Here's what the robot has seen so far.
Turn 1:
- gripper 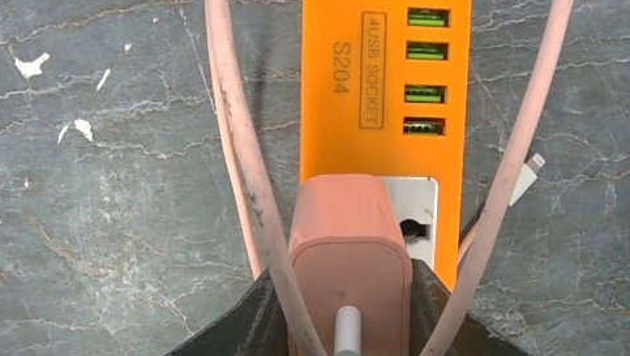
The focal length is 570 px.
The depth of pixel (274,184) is twenty centimetres.
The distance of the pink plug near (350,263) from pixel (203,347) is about four centimetres.
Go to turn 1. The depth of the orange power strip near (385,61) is sixteen centimetres.
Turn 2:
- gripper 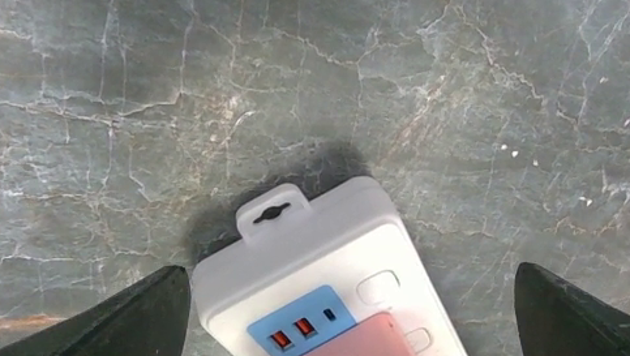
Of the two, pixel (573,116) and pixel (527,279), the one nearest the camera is pixel (527,279).
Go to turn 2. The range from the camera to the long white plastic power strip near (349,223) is nineteen centimetres.
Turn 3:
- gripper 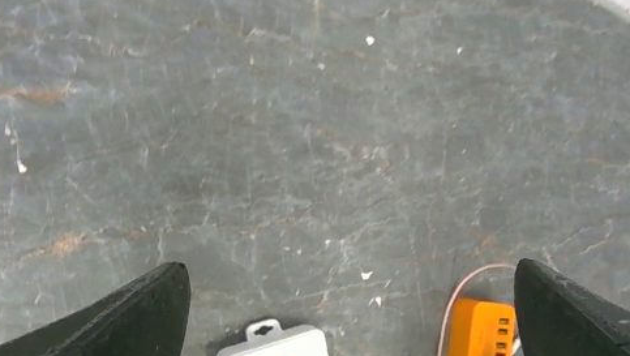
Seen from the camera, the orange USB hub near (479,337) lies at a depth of forty-eight centimetres.
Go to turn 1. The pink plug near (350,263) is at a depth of twelve centimetres.
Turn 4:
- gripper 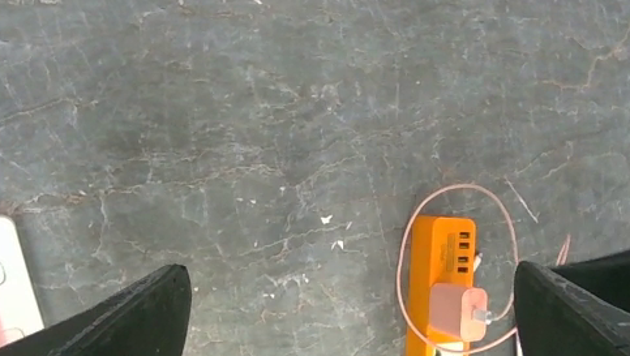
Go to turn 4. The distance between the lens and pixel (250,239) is forty-three centimetres.
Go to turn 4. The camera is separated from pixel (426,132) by fifty-two centimetres.
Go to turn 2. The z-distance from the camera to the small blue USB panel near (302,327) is twenty-one centimetres.
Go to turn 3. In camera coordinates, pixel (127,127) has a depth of forty-one centimetres.
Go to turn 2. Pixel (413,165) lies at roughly twenty-two centimetres from the camera.
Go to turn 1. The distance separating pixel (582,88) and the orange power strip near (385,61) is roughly eight centimetres.
